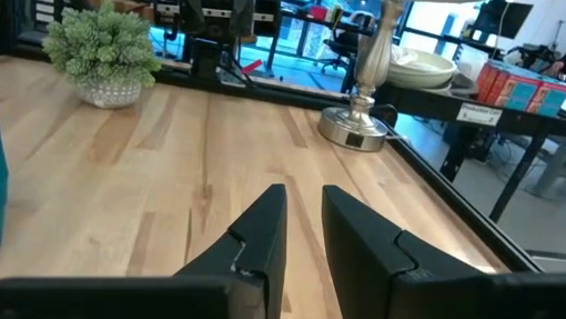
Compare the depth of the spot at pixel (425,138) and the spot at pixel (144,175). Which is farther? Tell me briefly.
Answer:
The spot at pixel (425,138) is the more distant one.
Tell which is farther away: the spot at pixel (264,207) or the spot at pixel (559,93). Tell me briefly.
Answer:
I'd go with the spot at pixel (559,93).
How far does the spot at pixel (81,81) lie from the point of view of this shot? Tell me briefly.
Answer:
I'd estimate 483 mm.
